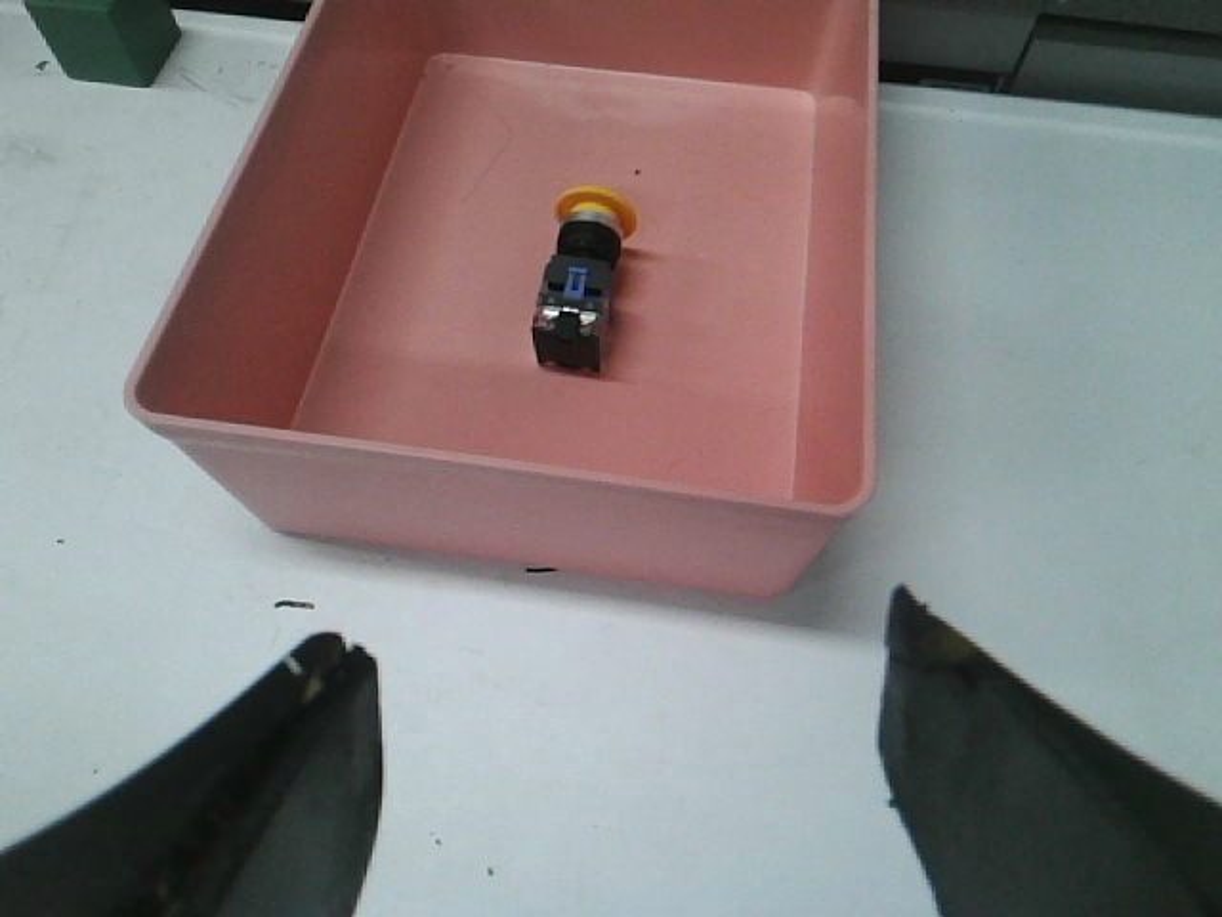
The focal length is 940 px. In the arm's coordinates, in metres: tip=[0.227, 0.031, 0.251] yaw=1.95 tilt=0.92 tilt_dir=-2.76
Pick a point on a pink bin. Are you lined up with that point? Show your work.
Pink bin: pixel (337, 362)
Going straight down, the gripper lands at: (634, 908)
Gap right in the image ≈ -0.128 m
Gap up in the image ≈ 0.221 m
Image right, in the arm's axes = (cos(yaw), sin(yaw)) = (cos(1.95), sin(1.95)) = (-0.370, 0.929)
Image up, in the arm's axes = (-sin(yaw), cos(yaw)) = (-0.929, -0.370)
Move = gap right · image right + gap up · image up = -0.128 · (-0.370, 0.929) + 0.221 · (-0.929, -0.370) = (-0.158, -0.201) m
New position = tip + move = (0.227, 0.031) + (-0.158, -0.201) = (0.069, -0.170) m
Length of the move = √((-0.158)² + (-0.201)²) = 0.256 m
Lined up (within 0.02 m)? 0.256 ≥ 0.02, so no
